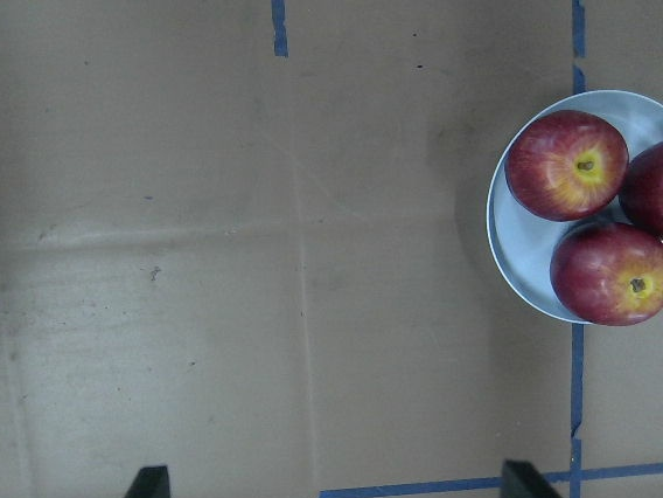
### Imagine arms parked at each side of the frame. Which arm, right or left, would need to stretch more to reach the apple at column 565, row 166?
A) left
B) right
A

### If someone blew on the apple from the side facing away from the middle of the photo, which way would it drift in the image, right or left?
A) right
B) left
B

